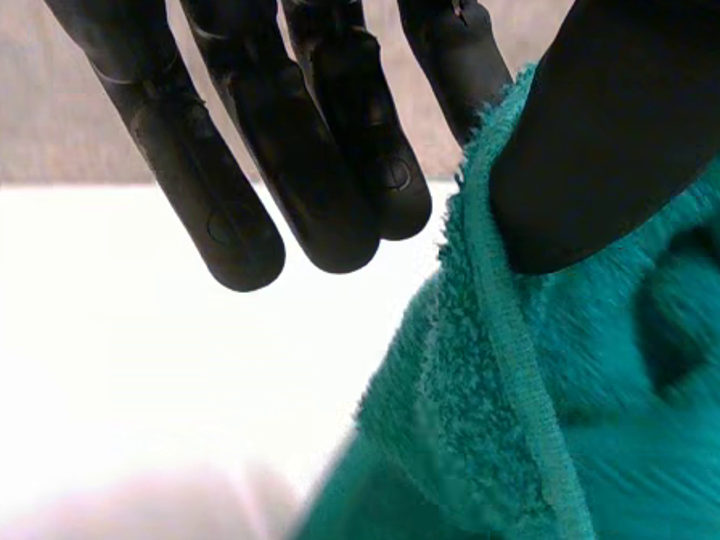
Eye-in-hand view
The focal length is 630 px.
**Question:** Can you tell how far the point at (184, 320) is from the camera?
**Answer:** Somewhere near 361 mm.

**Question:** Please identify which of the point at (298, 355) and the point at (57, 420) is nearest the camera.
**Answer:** The point at (57, 420), by the look of it.

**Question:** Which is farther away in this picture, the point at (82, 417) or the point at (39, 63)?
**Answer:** The farther one is the point at (39, 63).

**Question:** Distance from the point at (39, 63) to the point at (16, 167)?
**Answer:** Around 96 mm.

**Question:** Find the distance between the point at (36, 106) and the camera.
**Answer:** 585 mm from the camera.

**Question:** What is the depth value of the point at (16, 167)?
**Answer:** The depth is 596 mm.

